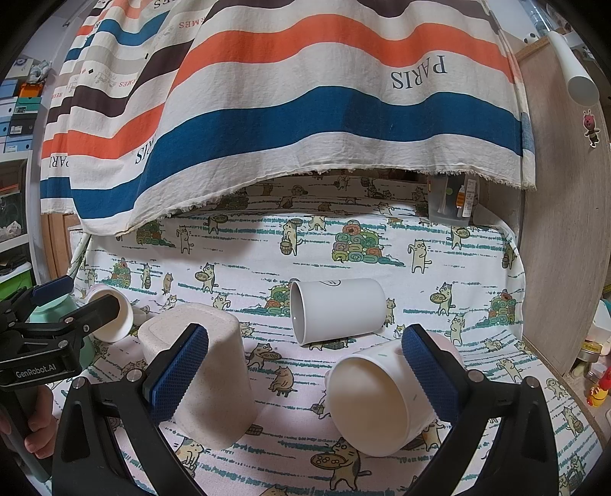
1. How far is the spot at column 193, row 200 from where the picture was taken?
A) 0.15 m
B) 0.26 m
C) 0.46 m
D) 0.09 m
B
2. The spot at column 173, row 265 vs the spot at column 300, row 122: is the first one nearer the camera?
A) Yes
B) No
B
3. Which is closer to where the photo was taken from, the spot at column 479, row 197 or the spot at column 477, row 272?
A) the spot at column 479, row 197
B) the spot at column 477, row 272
B
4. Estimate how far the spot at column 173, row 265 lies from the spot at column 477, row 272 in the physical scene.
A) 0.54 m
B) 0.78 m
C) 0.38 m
A
